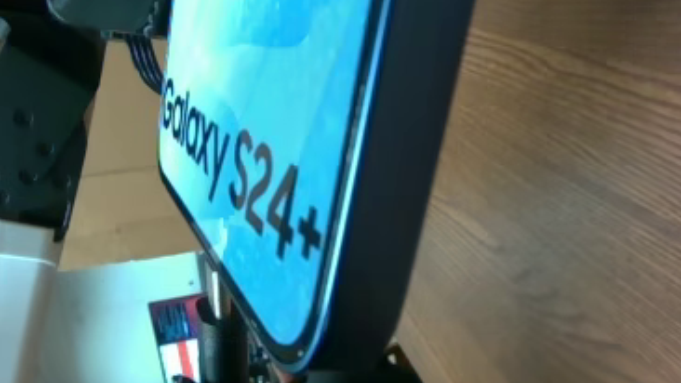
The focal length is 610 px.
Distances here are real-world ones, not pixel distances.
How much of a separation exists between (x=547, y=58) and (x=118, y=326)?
3412mm

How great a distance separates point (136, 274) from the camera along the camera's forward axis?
336.2cm

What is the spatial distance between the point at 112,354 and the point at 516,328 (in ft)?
11.019

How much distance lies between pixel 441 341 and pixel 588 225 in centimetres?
29.5

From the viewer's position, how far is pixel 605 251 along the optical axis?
15.05 inches

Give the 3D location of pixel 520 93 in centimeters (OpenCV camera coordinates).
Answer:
(12.0, -6.7, 43.9)

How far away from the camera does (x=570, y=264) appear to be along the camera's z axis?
41.8cm

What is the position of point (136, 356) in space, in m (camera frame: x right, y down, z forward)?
(-1.204, 0.975, 3.416)

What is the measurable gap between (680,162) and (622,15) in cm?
8.1

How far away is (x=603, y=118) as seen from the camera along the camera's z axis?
14.37 inches

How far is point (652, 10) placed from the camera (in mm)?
320

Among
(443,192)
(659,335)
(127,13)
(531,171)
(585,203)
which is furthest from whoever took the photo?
(443,192)

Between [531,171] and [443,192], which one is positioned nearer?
[531,171]

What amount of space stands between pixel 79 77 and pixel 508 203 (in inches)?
13.85

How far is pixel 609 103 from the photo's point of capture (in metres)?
0.358

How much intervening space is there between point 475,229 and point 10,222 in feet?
1.303

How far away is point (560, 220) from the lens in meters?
0.419

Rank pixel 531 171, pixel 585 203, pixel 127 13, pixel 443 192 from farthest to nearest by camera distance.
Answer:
pixel 443 192 > pixel 531 171 > pixel 585 203 > pixel 127 13

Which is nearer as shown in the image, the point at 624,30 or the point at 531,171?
the point at 624,30

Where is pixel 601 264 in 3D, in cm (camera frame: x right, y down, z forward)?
(15.3, 4.4, 38.8)

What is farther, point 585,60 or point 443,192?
point 443,192

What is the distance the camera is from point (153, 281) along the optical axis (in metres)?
3.382

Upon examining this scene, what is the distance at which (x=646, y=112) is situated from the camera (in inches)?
13.19
